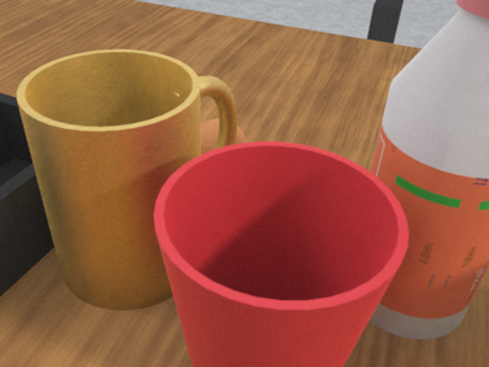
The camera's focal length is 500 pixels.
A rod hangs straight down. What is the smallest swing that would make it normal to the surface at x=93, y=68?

90 deg.

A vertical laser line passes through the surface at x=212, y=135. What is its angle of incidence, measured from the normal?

36 deg.

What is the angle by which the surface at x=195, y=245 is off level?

82 deg.

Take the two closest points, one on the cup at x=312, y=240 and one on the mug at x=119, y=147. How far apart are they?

1.7 centimeters.

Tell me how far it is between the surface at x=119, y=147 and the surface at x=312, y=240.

8.4 centimeters.

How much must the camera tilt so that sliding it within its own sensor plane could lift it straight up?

37 deg.

